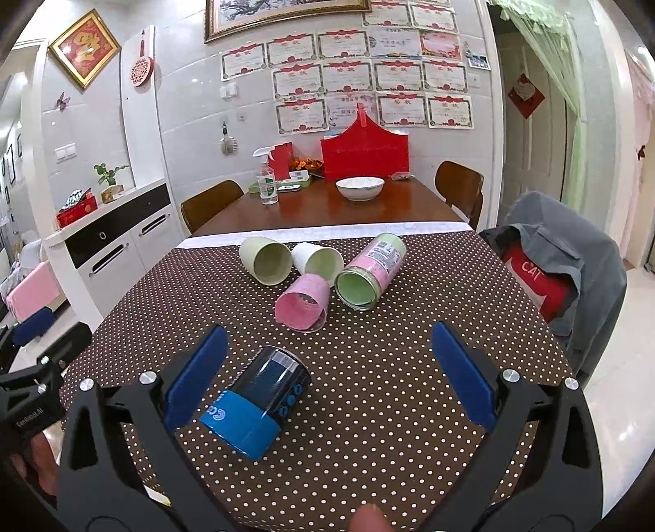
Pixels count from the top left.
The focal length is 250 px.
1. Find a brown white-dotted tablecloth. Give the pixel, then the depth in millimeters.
column 389, row 368, 275 mm
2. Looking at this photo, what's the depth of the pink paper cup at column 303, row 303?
About 344 mm
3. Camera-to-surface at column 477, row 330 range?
About 299 mm
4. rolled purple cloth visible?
No
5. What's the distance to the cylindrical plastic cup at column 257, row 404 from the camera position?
About 186 mm
